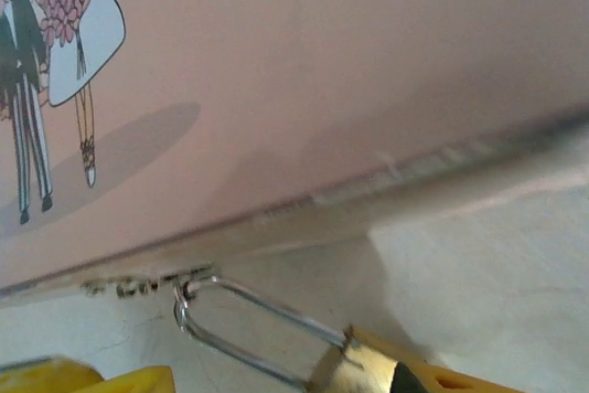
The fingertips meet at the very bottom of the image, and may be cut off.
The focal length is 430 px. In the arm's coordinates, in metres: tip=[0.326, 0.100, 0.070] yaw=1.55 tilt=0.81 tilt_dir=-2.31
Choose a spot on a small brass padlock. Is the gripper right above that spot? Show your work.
Small brass padlock: at (346, 389)
Where the gripper would land: (361, 355)
Error right in the picture ≈ -0.005 m
Error up in the picture ≈ -0.010 m
Picture right, in the arm's axes = (cos(yaw), sin(yaw)) = (cos(1.55), sin(1.55)) = (0.021, 1.000)
Picture up, in the arm's axes = (-sin(yaw), cos(yaw)) = (-1.000, 0.021)
Move = error right × picture right + error up × picture up = -0.005 × (0.021, 1.000) + (-0.010) × (-1.000, 0.021) = (0.010, -0.005) m
Target = tip + move = (0.326, 0.100) + (0.010, -0.005) = (0.336, 0.095) m
Distance to move = √(0.010² + (-0.005)²) = 0.011 m
Lined up (within 0.02 m)? 0.011 < 0.02, so yes
